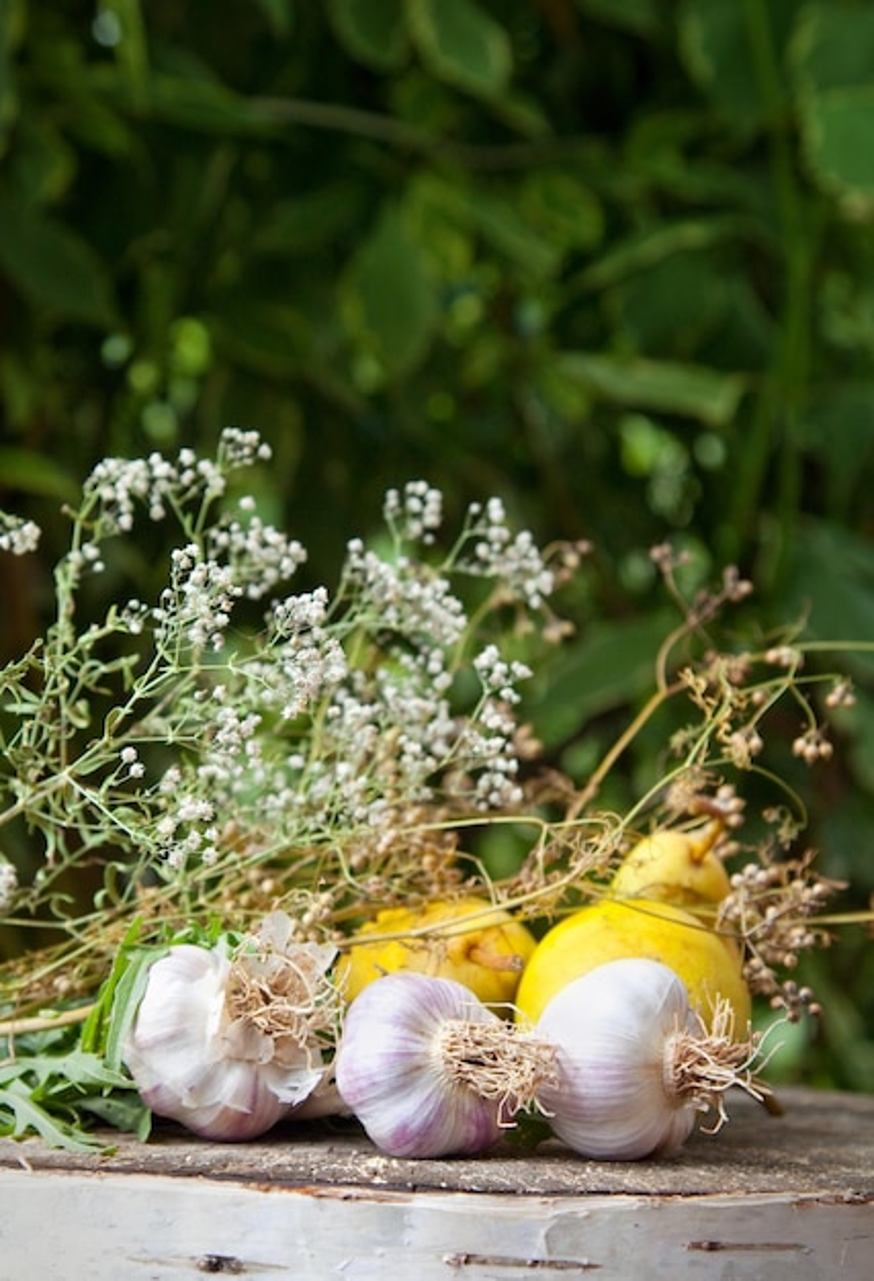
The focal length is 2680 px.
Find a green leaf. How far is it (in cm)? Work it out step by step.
Position in the image: (658, 385)
Endpoints: (557, 365), (737, 402)
Span in the image = sqrt((737 - 557)^2 + (402 - 365)^2) = 184 px
True span: about 9.5 cm
Depth = focal length * true span / span in the image = 2680 * 9.5 / 184 = 138.4 cm
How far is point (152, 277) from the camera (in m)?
1.455
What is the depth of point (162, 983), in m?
0.790
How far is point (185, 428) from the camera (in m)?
1.489
